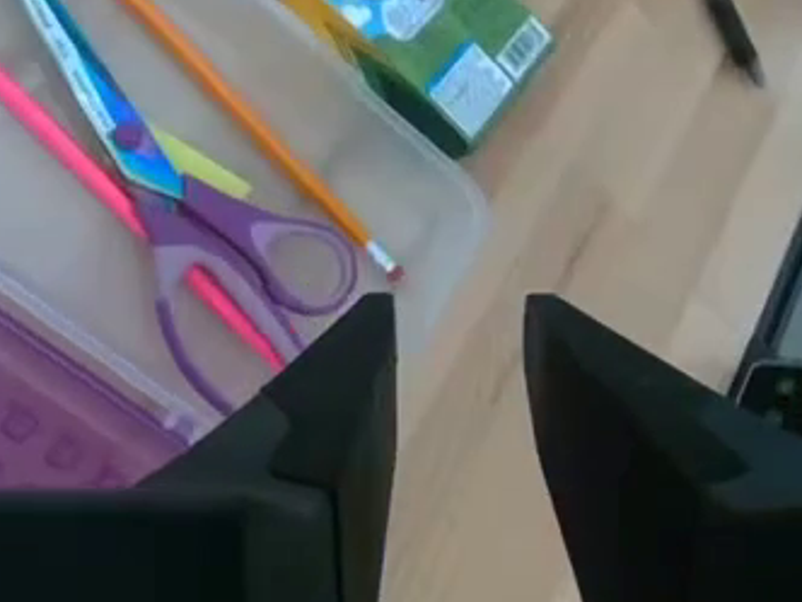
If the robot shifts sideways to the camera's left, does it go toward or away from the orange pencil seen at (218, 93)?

toward

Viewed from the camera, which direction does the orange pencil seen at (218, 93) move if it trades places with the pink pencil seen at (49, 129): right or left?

left

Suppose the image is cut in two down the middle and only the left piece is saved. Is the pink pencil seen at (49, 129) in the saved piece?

yes

